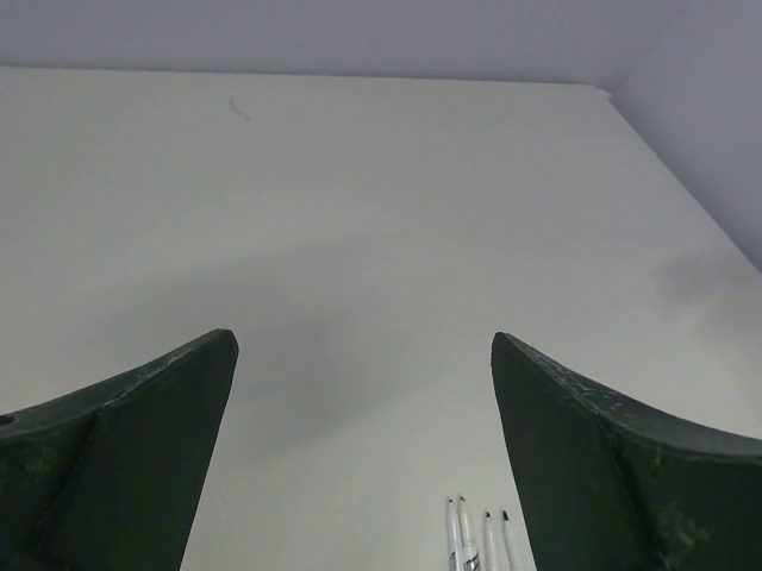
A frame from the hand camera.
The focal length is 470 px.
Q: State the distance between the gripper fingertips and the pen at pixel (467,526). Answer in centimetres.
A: 23.0
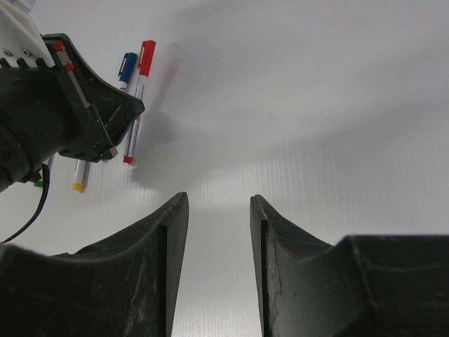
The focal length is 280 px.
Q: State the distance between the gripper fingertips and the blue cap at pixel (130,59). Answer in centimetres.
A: 27.3
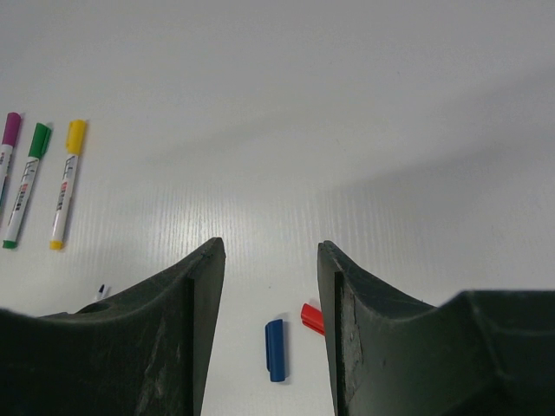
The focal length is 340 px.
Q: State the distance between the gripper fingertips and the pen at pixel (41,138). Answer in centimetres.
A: 35.9
